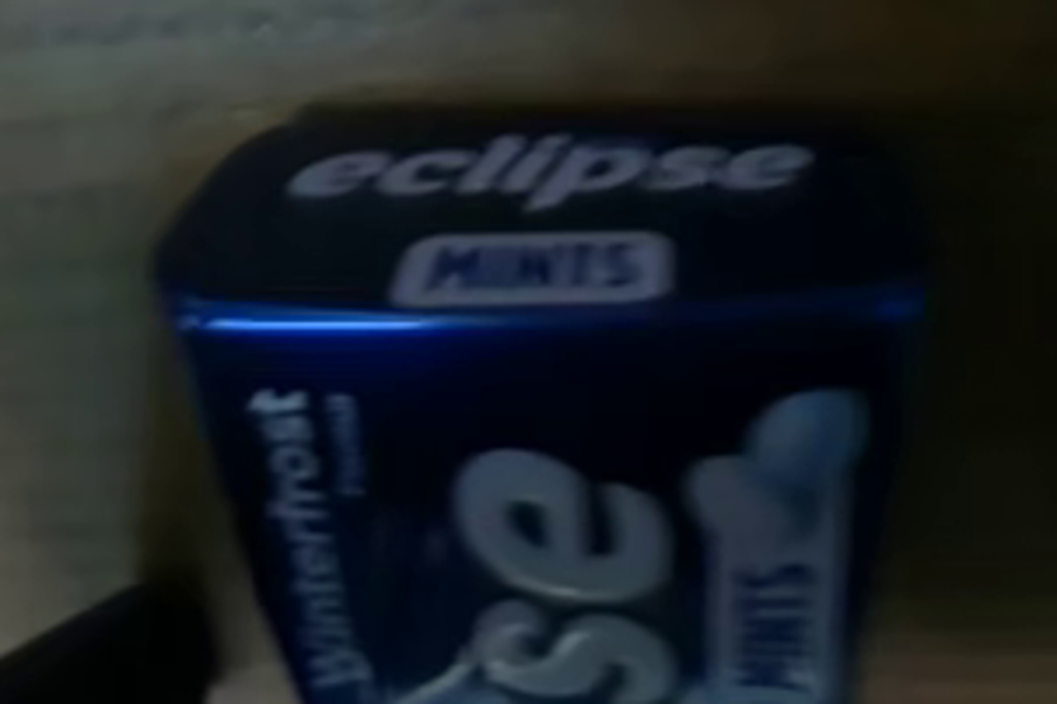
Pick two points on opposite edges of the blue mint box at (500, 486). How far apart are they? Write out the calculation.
Real span: about 3.6 cm
Endpoints: (225, 486), (887, 486)
Span in the image = 887 - 225 = 662 px
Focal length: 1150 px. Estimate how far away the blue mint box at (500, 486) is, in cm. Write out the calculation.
Distance from the camera = focal length * real span / span in the image = 1150 * 3.6 / 662 = 6.3 cm
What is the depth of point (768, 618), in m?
0.07
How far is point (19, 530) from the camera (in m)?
0.09
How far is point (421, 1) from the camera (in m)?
0.07
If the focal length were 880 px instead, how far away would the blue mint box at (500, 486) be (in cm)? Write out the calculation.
Distance from the camera = focal length * real span / span in the image = 880 * 3.6 / 662 = 4.8 cm
